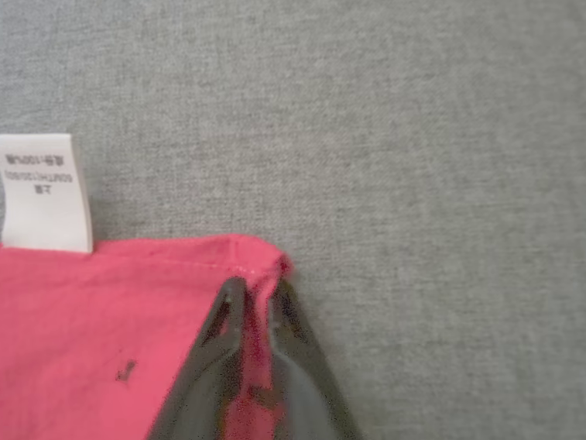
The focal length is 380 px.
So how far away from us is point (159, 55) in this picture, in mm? 128
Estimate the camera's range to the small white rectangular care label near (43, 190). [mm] 98
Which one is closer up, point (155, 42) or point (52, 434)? point (52, 434)
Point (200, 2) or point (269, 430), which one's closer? point (269, 430)
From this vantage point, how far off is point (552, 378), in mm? 95
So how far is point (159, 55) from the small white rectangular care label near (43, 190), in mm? 60
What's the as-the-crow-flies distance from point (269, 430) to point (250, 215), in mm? 57
